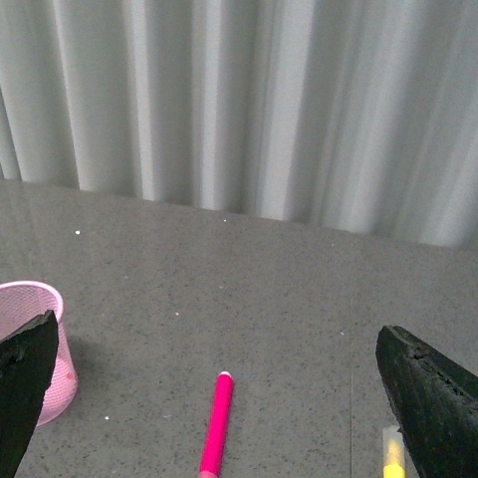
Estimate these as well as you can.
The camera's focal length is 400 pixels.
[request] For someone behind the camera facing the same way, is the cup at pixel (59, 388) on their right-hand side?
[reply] no
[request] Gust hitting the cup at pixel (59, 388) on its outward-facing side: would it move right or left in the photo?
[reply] right
